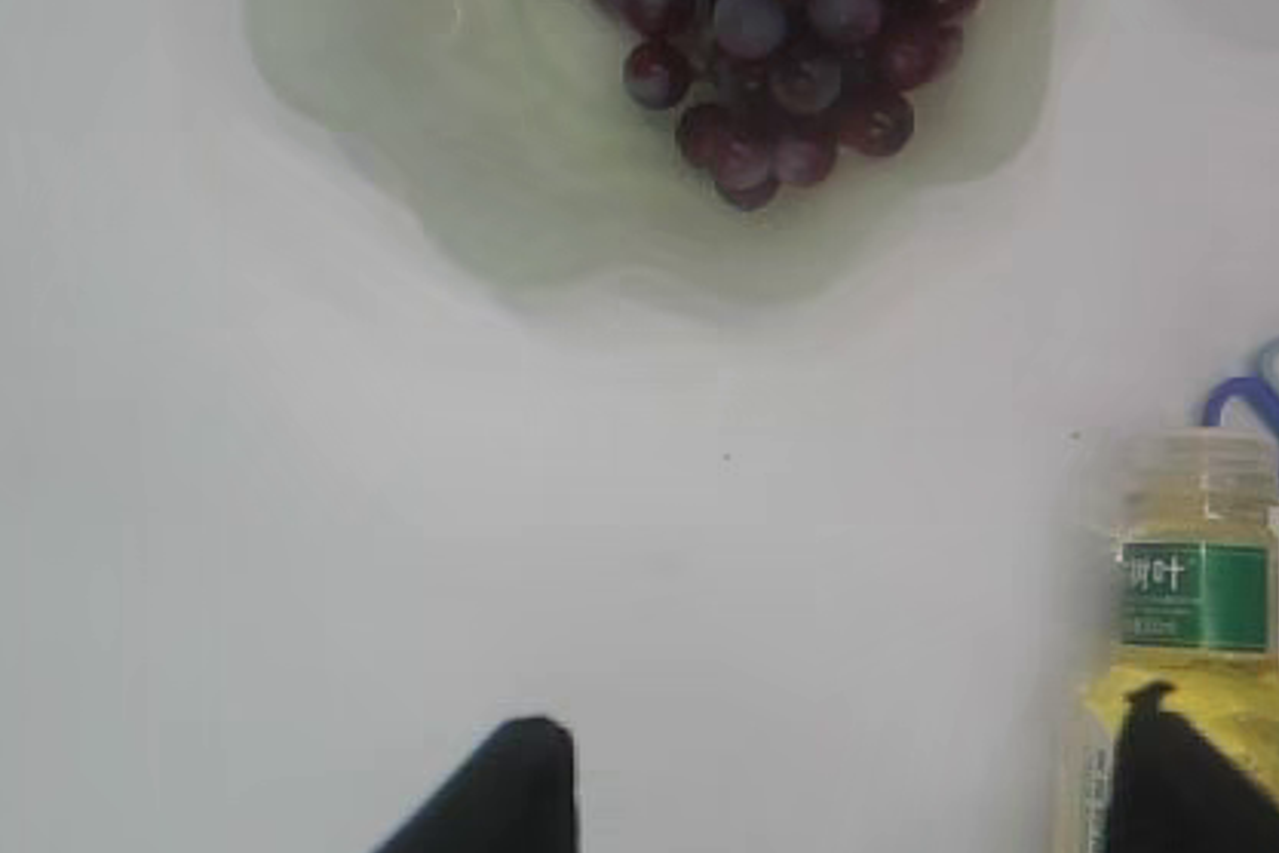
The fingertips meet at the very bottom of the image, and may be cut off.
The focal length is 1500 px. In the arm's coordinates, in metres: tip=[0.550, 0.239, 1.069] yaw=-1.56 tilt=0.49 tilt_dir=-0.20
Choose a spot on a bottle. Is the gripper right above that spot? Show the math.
Bottle: at (1259, 737)
Spot straight below the gripper: (705, 661)
Offset right in the image: about 0.138 m
Offset up in the image: about -0.015 m
Image right, in the arm's axes = (cos(yaw), sin(yaw)) = (cos(-1.56), sin(-1.56)) = (0.011, -1.000)
Image up, in the arm's axes = (-sin(yaw), cos(yaw)) = (1.000, 0.011)
Move = offset right * image right + offset up * image up = 0.138 * (0.011, -1.000) + (-0.015) * (1.000, 0.011) = (-0.013, -0.138) m
Goal = tip + move = (0.550, 0.239) + (-0.013, -0.138) = (0.537, 0.101) m
Length of the move = sqrt((-0.013)^2 + (-0.138)^2) = 0.139 m
Lined up (within 0.02 m)? 0.139 >= 0.02, so no
